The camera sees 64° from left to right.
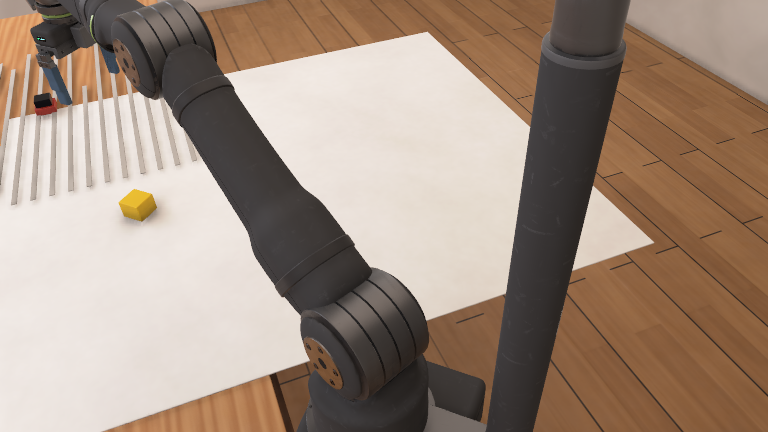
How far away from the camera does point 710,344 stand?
6.217 feet

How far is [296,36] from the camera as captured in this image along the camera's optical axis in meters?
3.66

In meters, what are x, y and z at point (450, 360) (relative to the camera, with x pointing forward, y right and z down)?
(1.884, 0.205, 0.446)

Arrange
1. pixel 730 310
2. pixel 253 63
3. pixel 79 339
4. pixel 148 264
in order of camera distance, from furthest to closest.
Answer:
1. pixel 253 63
2. pixel 730 310
3. pixel 148 264
4. pixel 79 339

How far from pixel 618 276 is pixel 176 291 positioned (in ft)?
5.11

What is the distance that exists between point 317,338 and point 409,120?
0.97m

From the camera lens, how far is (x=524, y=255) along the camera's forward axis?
49.8 centimetres

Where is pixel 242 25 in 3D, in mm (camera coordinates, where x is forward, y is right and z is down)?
(3805, -883, -1189)

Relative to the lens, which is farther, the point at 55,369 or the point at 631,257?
the point at 631,257

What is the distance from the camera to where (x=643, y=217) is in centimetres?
234.5

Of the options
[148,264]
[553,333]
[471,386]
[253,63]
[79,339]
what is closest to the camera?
[553,333]

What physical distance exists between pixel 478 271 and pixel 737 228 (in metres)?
1.62

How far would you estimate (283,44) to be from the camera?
3.58 metres

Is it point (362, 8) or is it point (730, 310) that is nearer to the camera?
point (730, 310)

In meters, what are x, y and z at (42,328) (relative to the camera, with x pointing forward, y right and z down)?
(1.074, -0.601, 0.198)

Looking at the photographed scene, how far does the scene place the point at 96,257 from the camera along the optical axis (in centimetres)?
120.5

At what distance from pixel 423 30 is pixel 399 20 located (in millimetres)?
209

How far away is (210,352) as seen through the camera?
102.3cm

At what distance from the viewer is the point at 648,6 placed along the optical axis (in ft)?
11.30

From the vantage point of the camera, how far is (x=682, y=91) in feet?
9.95

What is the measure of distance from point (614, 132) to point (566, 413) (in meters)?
1.51

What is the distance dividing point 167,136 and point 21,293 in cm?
53.3

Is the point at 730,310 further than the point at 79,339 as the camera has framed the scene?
Yes
